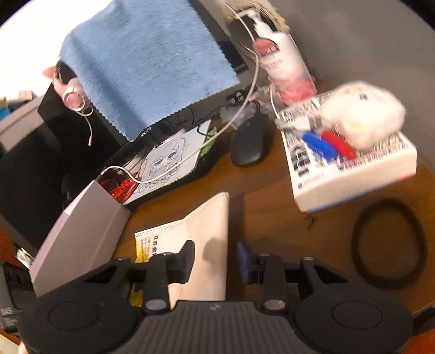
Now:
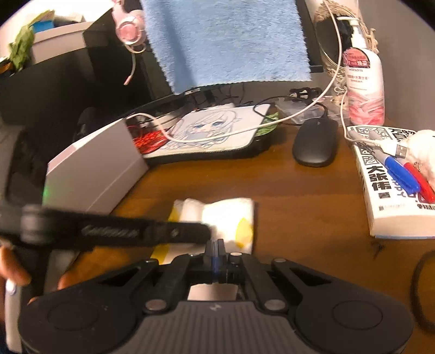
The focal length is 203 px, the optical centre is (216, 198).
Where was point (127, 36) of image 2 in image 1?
[74, 105]
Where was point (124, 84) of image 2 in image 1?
[88, 144]
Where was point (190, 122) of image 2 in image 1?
[152, 161]
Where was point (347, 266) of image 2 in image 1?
[283, 246]
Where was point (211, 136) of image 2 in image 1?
[168, 169]
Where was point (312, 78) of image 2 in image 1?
[240, 79]
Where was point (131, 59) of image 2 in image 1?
[86, 121]
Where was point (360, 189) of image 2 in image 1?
hidden
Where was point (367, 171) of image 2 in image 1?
[290, 153]
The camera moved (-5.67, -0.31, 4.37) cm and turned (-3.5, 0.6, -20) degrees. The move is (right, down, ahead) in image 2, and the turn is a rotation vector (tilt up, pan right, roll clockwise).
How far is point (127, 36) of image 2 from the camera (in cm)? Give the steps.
In image 1: (74, 105)
Lens distortion: too large to triangulate
Depth by eye ≈ 31.3 cm
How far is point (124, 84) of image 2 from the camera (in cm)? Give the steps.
In image 1: (88, 144)
Lens distortion: too large to triangulate
Depth by eye ≈ 42.9 cm
